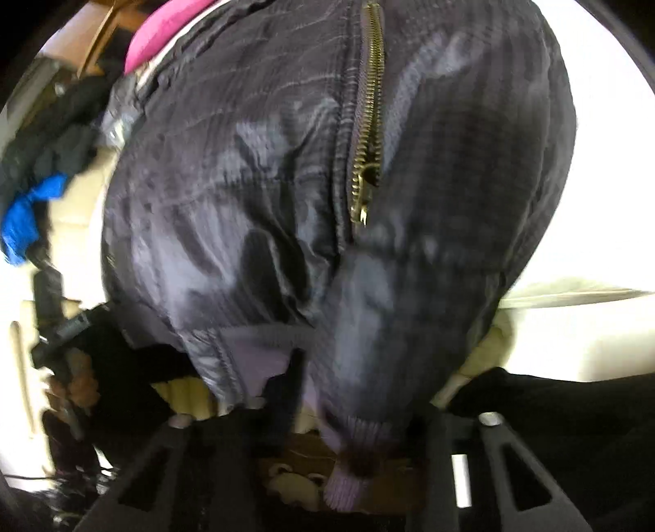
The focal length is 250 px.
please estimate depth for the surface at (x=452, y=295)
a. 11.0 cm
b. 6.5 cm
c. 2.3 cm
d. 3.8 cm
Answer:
b
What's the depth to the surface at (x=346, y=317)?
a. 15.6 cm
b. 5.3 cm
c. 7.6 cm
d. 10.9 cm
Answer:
c
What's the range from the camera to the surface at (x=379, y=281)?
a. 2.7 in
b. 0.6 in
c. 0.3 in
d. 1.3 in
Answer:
a
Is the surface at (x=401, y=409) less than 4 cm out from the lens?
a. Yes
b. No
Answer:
b
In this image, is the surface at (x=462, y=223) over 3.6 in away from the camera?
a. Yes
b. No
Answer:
b
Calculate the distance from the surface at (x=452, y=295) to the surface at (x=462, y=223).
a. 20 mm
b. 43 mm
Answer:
a
